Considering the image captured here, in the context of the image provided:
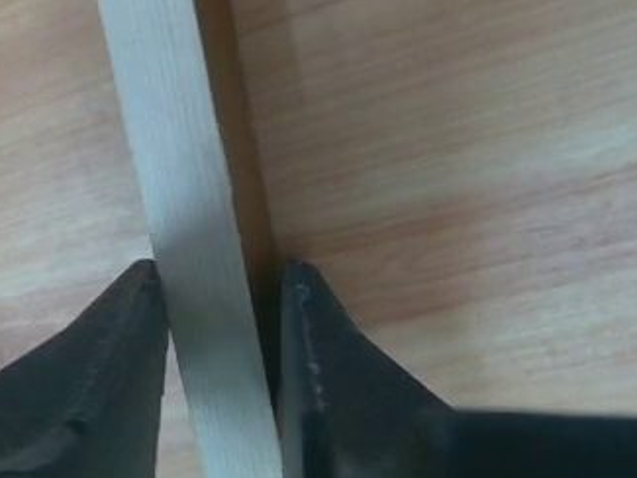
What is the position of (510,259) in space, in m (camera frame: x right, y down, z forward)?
(0.032, 0.003, 0.146)

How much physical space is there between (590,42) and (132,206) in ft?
0.27

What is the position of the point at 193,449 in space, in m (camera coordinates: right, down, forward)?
(-0.025, 0.042, 0.169)

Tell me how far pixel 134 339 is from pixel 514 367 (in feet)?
0.23

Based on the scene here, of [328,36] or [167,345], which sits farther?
[167,345]

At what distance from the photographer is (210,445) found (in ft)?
0.47

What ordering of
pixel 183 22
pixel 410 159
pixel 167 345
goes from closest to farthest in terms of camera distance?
pixel 183 22 < pixel 410 159 < pixel 167 345

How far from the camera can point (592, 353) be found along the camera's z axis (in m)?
0.15

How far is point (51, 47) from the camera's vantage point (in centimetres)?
14.4

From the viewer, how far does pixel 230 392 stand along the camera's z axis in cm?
14.1

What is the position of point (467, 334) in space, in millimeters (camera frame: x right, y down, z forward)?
(26, 16, 152)

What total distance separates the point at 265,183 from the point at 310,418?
0.232 ft

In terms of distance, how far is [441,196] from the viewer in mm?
144

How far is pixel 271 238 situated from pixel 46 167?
4.4cm

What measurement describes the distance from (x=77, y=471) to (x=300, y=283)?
0.05m

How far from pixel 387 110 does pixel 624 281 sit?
0.05 metres

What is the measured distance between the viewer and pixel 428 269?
0.15m

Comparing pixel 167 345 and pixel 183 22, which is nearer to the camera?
pixel 183 22

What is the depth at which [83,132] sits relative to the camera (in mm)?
149

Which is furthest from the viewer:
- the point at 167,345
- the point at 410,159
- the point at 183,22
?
the point at 167,345

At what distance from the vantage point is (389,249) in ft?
0.49

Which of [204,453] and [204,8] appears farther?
[204,453]

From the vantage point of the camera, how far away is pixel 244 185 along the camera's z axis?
0.447ft
